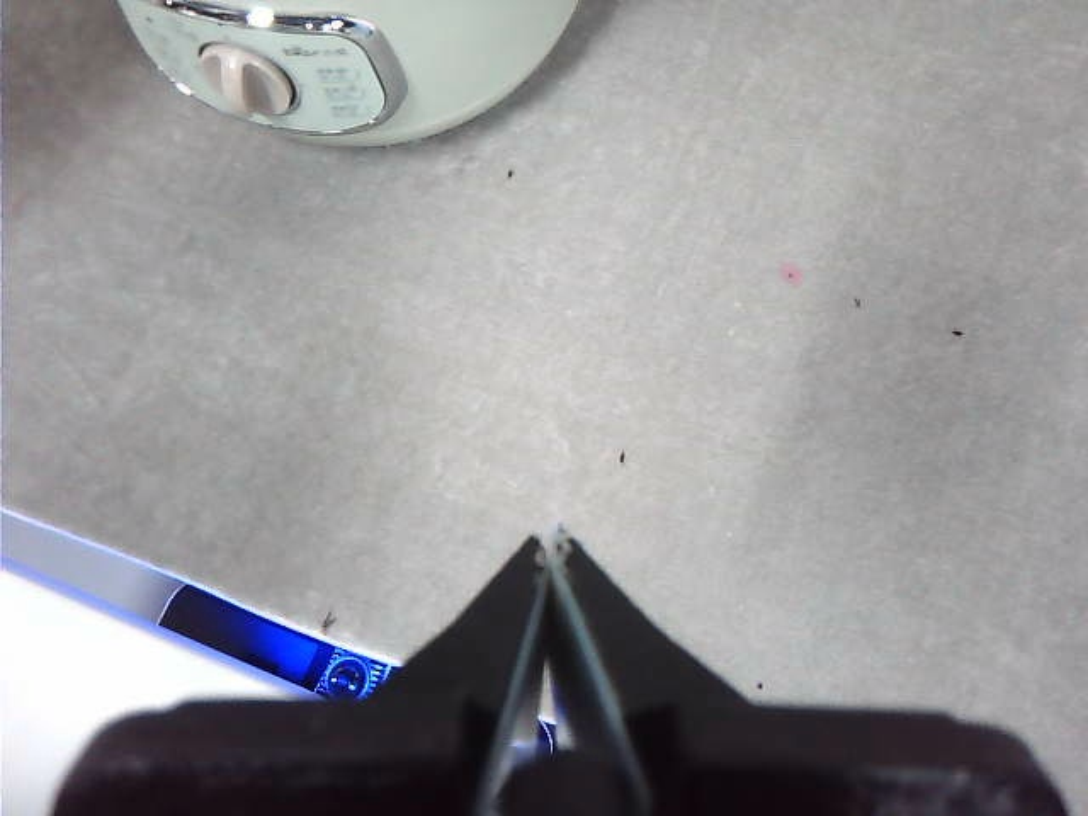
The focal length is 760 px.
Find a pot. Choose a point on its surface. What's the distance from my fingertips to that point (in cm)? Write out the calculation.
Where the fingertips would meet: pixel (556, 553), depth ≈ 13.4 cm
Pot: pixel (478, 70), depth ≈ 36.8 cm
Forward = object depth - fingertip depth = 36.8 - 13.4 = 23.4 cm
Right of the fingertips ≈ -3.8 cm
Down from the fingertips ≈ -18.7 cm
Straight-line distance = sqrt(forward^2 + right^2 + down^2) = sqrt(23.4^2 + (-3.8)^2 + (-18.7)^2) = 30.2 cm
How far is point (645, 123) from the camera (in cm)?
42.8
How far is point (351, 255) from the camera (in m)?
0.41
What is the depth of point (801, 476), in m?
0.39
